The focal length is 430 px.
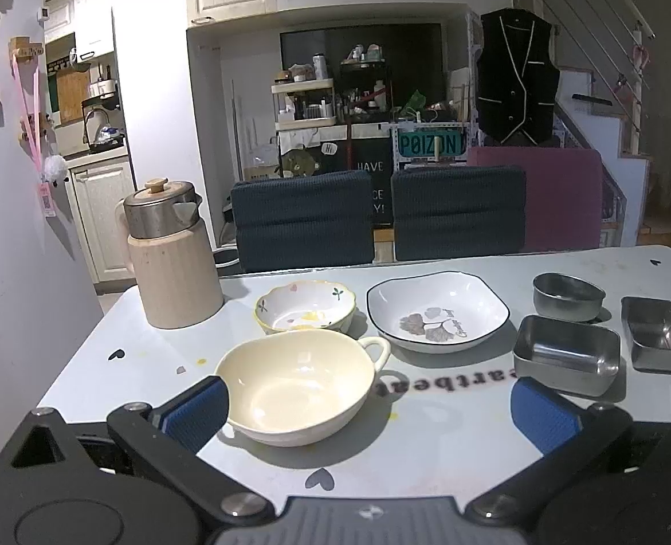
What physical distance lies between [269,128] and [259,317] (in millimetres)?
2034

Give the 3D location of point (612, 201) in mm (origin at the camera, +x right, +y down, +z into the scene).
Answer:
(1587, -423, 2074)

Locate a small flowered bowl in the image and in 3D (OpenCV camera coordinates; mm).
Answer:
[306,311], at (-44, 59, 646)

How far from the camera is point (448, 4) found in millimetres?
1695

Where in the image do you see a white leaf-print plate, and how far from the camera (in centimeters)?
(437, 318), 58.7 centimeters

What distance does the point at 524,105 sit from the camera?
184.2cm

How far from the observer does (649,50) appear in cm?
168.5

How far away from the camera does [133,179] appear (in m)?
2.127

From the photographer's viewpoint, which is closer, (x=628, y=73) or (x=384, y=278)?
(x=384, y=278)

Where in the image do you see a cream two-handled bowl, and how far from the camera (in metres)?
[294,384], 0.495 metres

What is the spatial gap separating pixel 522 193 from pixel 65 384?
1.120 metres

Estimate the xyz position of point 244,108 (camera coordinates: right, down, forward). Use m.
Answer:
(-0.542, -0.959, 2.340)

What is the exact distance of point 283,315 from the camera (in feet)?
2.096

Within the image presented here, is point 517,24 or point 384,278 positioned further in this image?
point 517,24

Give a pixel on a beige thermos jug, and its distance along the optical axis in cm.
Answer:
[171, 255], 60.3 cm

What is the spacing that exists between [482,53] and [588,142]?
2.467 feet

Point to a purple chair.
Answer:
[560, 198]

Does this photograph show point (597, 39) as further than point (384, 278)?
Yes

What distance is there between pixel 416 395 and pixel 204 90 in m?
2.077

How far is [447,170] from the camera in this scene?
105.4 centimetres

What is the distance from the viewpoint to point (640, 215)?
2.076 m

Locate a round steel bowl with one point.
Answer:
(567, 295)

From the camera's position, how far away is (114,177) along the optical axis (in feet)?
6.960
